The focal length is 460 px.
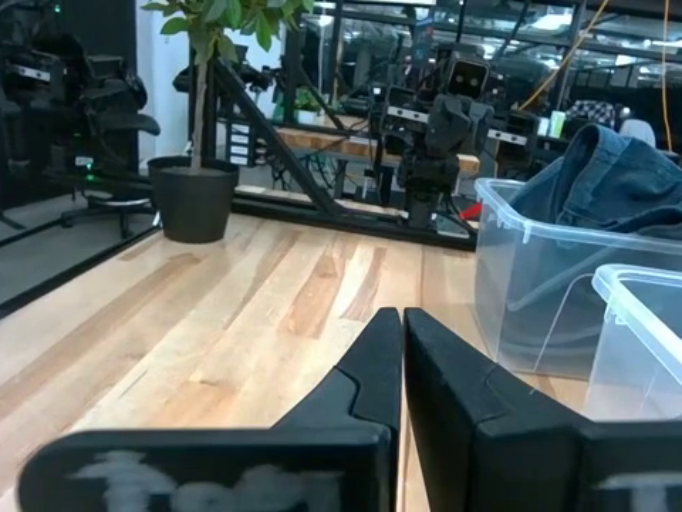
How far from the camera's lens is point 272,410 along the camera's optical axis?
35.0cm

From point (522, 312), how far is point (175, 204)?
44.6cm

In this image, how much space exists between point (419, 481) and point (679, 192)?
1.204 feet

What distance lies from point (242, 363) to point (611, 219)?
37.9 cm

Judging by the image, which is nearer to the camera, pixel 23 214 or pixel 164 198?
pixel 164 198

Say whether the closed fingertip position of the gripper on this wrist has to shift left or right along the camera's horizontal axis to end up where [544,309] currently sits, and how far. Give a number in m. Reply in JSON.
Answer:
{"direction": "right", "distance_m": 0.169}

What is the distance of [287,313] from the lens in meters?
0.489

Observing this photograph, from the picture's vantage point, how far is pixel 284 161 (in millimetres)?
735

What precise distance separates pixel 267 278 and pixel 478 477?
51.1 centimetres

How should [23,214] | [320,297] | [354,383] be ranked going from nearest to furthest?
[354,383] < [320,297] < [23,214]

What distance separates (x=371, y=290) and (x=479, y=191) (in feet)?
0.570

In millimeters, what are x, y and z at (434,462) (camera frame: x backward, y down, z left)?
(-80, 36, -16)

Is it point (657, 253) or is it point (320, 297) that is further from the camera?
point (320, 297)

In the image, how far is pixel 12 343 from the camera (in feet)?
1.291

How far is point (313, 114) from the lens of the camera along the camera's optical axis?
2045 millimetres

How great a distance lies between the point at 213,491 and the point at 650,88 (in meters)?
4.642

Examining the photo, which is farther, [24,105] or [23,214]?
[23,214]

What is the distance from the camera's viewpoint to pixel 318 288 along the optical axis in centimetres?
55.0

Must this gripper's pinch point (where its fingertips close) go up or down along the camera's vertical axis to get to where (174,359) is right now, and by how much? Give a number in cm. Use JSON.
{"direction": "down", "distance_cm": 6.9}

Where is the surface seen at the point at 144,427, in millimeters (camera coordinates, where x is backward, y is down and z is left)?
(-324, 118, 135)

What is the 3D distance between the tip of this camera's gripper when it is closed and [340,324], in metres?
0.373

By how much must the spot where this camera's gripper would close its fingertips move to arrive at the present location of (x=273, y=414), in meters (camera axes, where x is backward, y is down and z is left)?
(-0.239, 0.100, 0.066)

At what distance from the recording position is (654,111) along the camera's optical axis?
3.679 meters

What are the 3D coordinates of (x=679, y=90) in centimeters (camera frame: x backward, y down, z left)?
(-357.5, -135.3, -277.0)

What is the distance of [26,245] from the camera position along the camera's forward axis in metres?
2.623

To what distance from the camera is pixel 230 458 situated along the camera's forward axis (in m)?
0.034

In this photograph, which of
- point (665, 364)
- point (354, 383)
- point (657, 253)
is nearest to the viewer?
point (354, 383)
